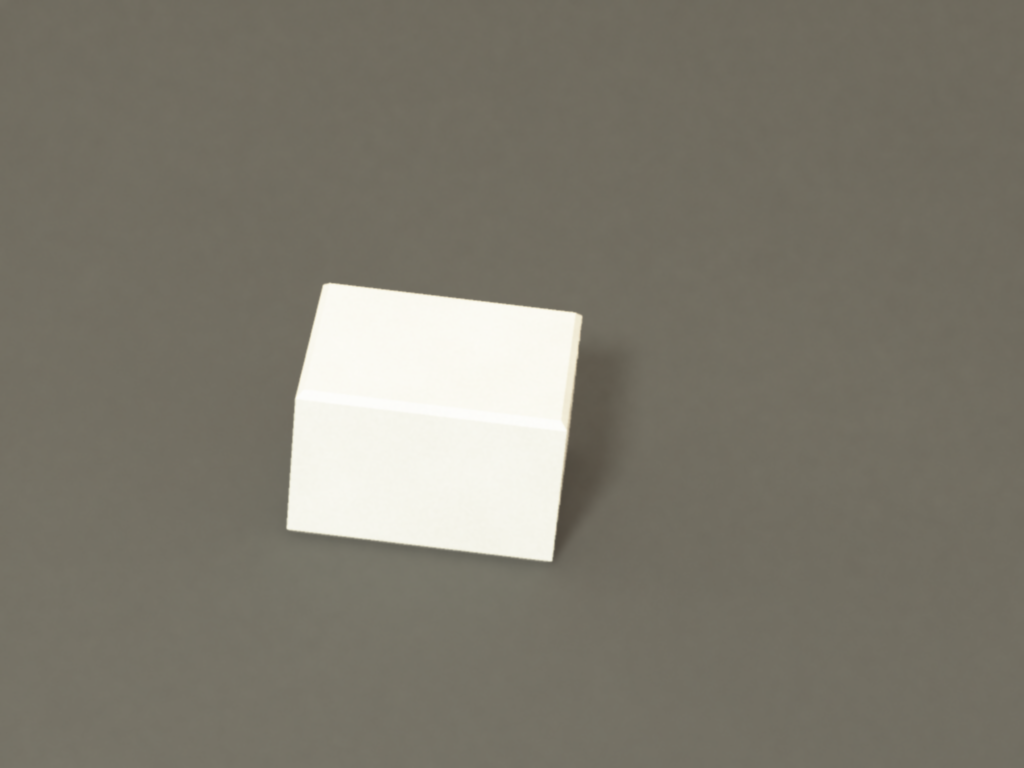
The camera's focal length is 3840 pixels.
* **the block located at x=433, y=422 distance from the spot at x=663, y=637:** 0.053 m.
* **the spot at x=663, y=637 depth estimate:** 0.645 m.
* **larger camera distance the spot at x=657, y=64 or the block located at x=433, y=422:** The spot at x=657, y=64.
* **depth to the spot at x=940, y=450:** 0.700 m.
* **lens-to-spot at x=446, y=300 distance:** 0.672 m.
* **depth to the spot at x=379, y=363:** 0.654 m.
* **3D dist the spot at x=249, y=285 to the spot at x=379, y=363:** 0.079 m.
